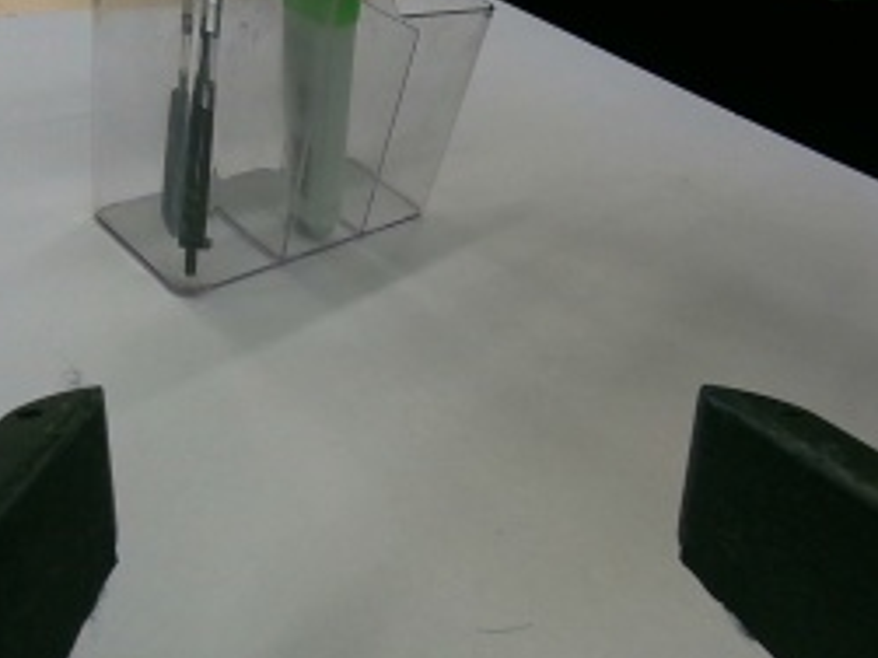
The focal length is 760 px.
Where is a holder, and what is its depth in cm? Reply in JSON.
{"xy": [271, 110], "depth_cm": 22.1}
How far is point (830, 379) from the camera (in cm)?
30.0
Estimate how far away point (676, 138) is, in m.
0.471
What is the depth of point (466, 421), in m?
0.235
